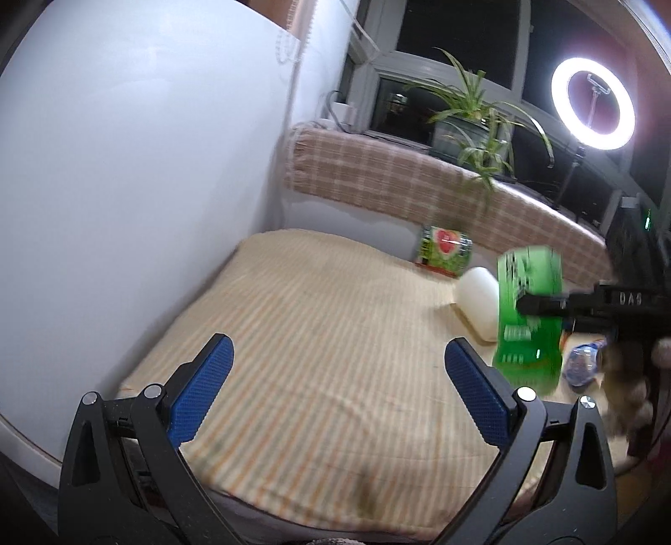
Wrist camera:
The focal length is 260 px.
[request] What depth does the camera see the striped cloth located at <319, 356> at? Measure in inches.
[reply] around 9.9 inches
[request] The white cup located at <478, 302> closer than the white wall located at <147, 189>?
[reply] nope
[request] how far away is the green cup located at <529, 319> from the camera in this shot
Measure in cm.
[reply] around 15.0 centimetres
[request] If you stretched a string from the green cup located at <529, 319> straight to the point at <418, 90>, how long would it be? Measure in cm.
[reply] around 123.9 centimetres
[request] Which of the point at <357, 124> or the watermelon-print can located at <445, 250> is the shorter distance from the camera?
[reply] the watermelon-print can located at <445, 250>
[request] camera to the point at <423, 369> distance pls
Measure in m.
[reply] around 0.262 metres
